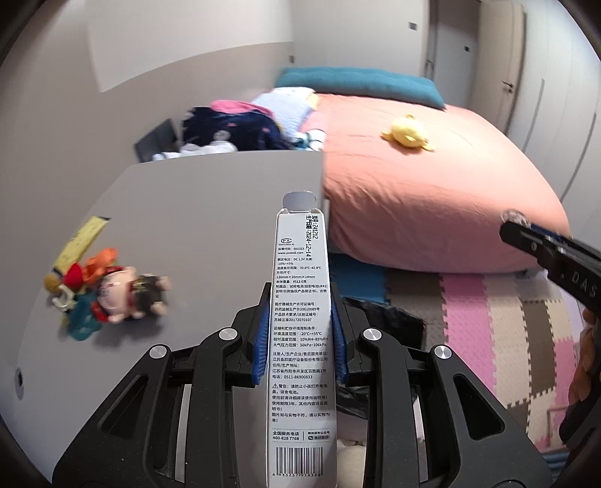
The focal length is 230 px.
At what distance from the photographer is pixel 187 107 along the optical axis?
650 millimetres

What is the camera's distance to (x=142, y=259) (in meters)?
0.255

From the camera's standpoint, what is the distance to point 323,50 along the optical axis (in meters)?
2.055

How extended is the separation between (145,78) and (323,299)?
2.389 feet

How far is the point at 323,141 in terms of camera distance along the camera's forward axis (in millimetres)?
940

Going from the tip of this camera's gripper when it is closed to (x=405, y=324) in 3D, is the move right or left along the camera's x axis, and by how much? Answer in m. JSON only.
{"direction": "right", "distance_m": 0.360}

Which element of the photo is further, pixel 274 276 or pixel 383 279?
pixel 383 279

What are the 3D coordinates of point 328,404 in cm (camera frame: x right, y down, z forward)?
(1.0, 6.2, 7.1)

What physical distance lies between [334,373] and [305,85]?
1959mm

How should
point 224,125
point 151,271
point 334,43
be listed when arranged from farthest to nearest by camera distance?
point 334,43, point 224,125, point 151,271

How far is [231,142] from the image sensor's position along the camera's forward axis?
0.560 meters

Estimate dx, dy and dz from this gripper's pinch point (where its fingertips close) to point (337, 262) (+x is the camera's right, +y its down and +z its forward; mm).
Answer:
(172, 78, 1006)

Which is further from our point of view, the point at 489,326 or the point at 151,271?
the point at 489,326

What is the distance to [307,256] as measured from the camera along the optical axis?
0.115 metres

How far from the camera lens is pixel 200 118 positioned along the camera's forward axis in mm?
571

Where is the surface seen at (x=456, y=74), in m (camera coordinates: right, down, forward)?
(2.541, -2.717, 2.444)

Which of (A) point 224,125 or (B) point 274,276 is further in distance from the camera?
(A) point 224,125

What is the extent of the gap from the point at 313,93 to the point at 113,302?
1.763m

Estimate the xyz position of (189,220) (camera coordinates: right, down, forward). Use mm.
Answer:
(-157, -27, 298)

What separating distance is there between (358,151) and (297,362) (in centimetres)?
98.1

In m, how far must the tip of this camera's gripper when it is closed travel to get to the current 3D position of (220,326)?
0.113

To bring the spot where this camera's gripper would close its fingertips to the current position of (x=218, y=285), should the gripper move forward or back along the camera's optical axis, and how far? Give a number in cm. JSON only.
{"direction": "forward", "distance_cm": 9.8}

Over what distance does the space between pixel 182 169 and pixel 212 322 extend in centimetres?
32.8

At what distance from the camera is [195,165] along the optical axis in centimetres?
40.0

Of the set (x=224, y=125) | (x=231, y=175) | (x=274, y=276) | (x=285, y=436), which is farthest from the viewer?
(x=224, y=125)

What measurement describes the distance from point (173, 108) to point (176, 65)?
161 millimetres

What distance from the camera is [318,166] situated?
0.362 m
